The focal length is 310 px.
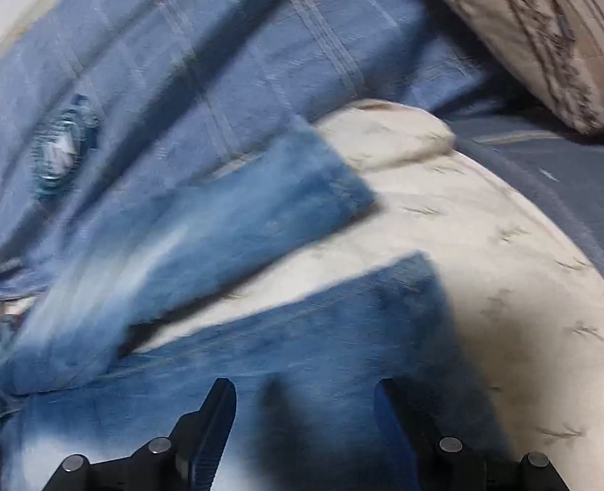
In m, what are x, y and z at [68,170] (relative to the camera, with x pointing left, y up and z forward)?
(0.320, 0.122, 0.337)

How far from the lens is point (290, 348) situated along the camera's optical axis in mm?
137

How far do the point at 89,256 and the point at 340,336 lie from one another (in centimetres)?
26.4

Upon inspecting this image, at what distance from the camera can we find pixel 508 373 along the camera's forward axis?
0.108 m

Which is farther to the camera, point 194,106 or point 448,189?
point 194,106

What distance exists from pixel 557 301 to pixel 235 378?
171mm

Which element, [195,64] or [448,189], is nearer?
[448,189]

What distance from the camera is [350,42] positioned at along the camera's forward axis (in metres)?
0.291

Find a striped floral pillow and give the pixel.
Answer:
(549, 30)

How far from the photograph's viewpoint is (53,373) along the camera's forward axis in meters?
0.191

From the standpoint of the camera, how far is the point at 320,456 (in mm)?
105

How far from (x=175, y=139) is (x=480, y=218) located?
0.321m

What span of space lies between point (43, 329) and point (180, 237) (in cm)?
17.0

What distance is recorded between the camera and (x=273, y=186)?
0.233m

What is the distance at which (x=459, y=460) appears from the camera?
0.056 m

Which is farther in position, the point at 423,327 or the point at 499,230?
the point at 499,230

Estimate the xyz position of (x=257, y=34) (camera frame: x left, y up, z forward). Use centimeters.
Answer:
(5.0, 24.9, 29.9)

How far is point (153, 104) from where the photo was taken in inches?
11.99

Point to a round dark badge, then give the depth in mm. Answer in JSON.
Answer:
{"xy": [60, 151], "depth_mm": 329}
